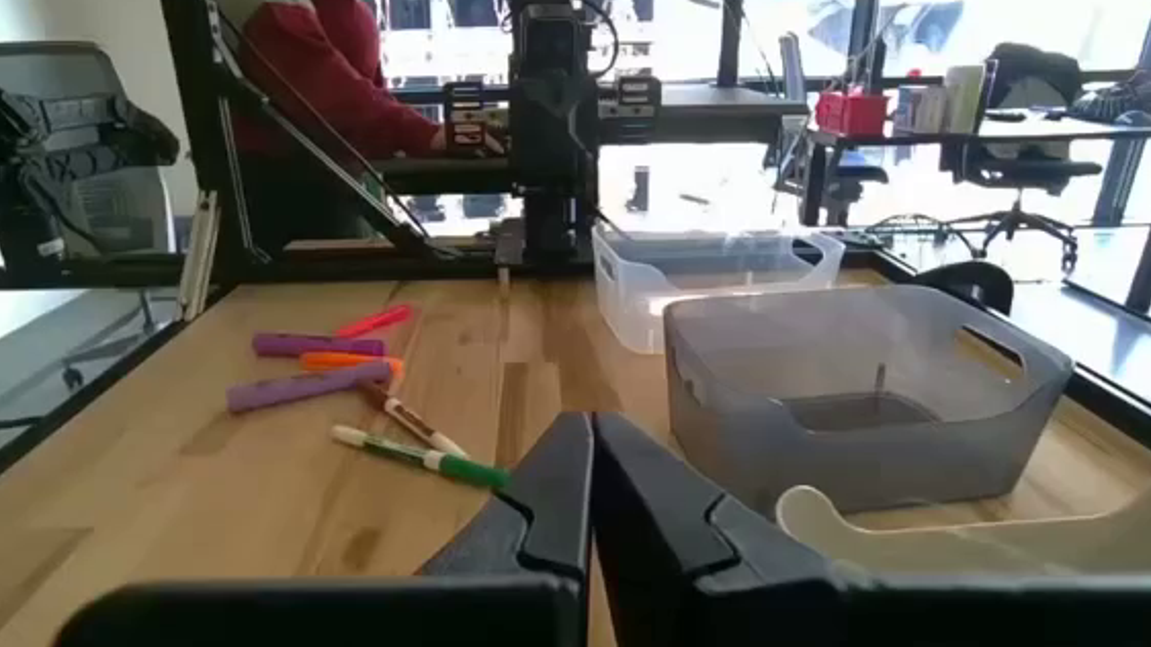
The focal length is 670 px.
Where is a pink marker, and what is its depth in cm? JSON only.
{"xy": [400, 312], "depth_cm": 65.0}
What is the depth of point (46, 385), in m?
2.438
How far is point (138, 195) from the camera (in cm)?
210.8
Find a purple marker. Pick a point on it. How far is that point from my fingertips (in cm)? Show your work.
Where the fingertips would meet: pixel (598, 435), depth ≈ 10.9 cm
Purple marker: pixel (263, 394), depth ≈ 48.8 cm
Forward = object depth − fingertip depth = 48.8 − 10.9 = 37.9 cm
Right of the fingertips ≈ -21.0 cm
Down from the fingertips ≈ 3.5 cm
Total distance = √(forward² + right² + down²) = √(37.9² + (-21.0)² + 3.5²) = 43.5 cm
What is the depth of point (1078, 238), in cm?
337.3
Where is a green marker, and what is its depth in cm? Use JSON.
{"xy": [449, 465], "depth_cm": 41.4}
